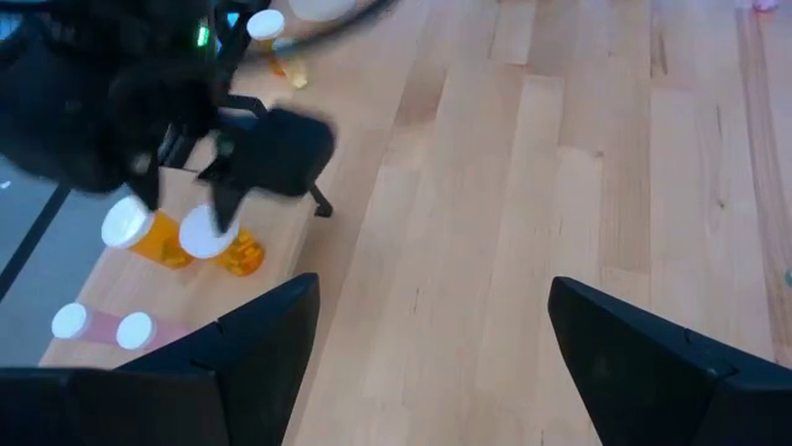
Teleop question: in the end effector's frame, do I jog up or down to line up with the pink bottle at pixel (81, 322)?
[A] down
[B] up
A
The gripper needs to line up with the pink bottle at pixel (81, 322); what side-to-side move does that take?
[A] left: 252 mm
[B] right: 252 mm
A
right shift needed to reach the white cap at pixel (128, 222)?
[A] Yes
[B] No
B
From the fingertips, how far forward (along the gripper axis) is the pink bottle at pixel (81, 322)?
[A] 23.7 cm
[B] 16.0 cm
B
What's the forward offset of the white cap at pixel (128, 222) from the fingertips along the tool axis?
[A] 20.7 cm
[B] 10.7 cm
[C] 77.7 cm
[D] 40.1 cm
A
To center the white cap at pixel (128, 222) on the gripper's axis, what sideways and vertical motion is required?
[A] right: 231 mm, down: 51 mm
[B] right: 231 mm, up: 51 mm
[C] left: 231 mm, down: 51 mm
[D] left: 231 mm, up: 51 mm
C
